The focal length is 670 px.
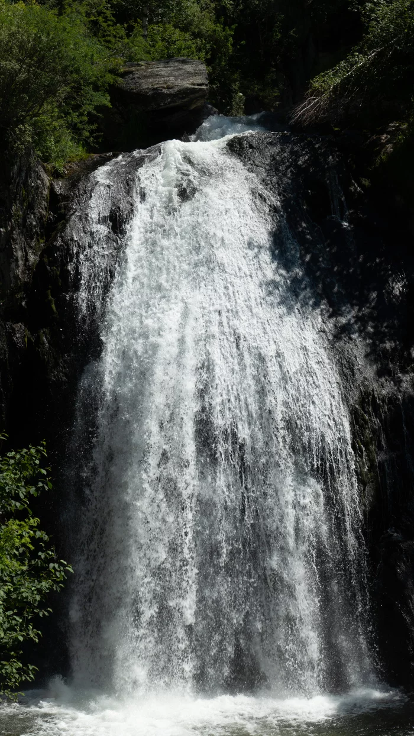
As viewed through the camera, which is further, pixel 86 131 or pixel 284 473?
pixel 86 131

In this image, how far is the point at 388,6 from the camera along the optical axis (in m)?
16.9

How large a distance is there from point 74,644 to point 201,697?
7.05 ft

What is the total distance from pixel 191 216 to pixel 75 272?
263 cm

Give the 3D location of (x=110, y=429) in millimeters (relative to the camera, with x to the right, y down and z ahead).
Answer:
(-1572, 1001, 10945)

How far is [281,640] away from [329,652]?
747 mm

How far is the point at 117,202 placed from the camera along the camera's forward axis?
13.3m

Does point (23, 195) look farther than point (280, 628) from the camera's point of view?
Yes

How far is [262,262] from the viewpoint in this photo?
42.6 feet

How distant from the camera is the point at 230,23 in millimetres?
26469

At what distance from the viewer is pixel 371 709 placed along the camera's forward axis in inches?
357

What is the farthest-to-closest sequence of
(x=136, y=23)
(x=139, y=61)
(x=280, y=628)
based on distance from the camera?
(x=136, y=23), (x=139, y=61), (x=280, y=628)

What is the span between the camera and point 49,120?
14.6 meters

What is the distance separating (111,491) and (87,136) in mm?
10943

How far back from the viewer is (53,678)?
33.1ft

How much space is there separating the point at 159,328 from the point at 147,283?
1.08 metres

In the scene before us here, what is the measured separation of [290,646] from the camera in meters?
9.92

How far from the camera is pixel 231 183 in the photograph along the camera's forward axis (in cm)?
1429

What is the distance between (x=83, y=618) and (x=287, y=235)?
8.15 metres

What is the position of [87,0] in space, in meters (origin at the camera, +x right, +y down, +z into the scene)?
(-3.97, -12.20, 22.20)

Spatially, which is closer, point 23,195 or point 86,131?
point 23,195

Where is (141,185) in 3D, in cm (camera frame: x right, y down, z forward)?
(-134, -374, 1370)

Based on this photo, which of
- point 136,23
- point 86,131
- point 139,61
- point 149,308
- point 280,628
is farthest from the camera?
point 136,23
